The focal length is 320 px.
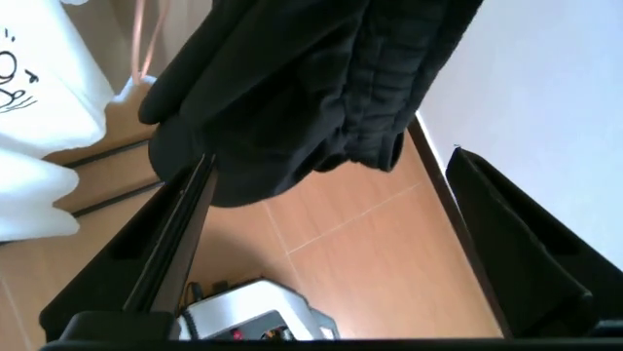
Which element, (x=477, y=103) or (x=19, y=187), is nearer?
(x=19, y=187)

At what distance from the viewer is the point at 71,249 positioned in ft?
3.370

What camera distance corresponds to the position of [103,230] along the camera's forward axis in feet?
3.500

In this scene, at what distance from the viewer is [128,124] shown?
3.731 ft

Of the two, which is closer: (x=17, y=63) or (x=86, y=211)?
(x=17, y=63)

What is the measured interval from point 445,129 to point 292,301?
1.000 m

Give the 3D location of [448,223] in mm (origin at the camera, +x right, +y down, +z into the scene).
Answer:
(701, 240, 1569)

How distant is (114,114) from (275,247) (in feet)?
2.491

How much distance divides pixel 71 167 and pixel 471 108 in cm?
148.2

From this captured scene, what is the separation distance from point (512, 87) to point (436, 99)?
333 mm

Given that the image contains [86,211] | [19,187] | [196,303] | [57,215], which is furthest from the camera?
[86,211]

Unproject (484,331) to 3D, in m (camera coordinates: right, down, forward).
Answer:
(0.842, 0.738, 1.490)

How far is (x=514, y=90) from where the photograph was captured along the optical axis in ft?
3.610

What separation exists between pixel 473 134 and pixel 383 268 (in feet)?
2.241

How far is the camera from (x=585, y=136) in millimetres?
973

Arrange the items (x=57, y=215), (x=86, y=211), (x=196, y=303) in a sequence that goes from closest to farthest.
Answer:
1. (x=57, y=215)
2. (x=196, y=303)
3. (x=86, y=211)

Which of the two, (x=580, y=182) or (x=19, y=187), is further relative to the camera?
(x=580, y=182)

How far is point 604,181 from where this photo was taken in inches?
38.28

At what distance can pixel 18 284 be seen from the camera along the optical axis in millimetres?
963

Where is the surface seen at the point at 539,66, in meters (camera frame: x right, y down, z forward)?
(0.747, -0.348, 1.008)

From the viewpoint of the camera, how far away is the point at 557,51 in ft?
3.130

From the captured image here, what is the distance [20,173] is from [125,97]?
68.7 cm

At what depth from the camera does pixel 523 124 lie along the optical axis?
1.119 meters
